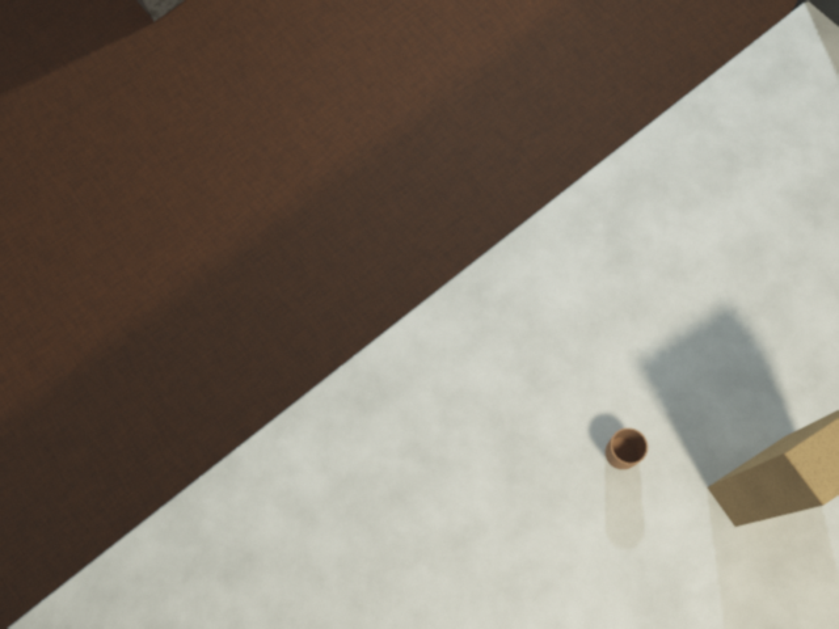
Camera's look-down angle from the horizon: 72°
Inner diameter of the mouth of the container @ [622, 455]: 3.4 cm
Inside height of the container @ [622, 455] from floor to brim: 4.5 cm
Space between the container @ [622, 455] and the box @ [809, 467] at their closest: 7.4 cm
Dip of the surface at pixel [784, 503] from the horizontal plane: 90°
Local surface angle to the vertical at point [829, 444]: 90°
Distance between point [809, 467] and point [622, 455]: 26.1 cm
